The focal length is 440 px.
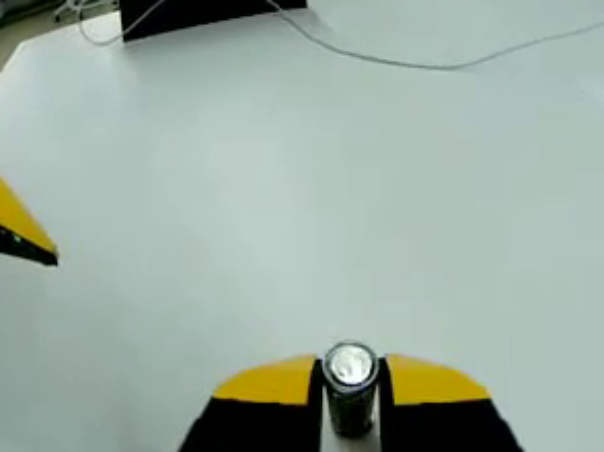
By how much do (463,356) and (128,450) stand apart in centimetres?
14.5

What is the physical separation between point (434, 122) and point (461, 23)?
0.699ft

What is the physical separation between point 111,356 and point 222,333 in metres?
0.06

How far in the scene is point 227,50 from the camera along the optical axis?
1.307 feet

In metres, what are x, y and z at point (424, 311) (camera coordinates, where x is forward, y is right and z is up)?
(0.188, 0.054, -0.040)

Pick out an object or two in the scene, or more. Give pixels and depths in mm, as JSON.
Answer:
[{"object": "small spring", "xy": [350, 370], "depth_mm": 116}]

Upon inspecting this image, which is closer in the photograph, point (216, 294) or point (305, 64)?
point (216, 294)

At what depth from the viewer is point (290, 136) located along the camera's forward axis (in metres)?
0.29

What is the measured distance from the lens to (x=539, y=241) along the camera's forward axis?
0.675 feet

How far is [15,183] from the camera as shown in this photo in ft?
0.91

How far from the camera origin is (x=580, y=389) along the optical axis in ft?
0.49

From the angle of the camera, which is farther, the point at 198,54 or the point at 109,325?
the point at 198,54

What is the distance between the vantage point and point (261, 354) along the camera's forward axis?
7.16 inches

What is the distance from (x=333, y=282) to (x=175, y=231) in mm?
94

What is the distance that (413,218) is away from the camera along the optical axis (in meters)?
0.23

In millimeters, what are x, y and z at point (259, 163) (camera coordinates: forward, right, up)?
(271, -27, 39)

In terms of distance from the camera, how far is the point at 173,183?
264 millimetres

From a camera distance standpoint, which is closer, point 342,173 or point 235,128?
point 342,173
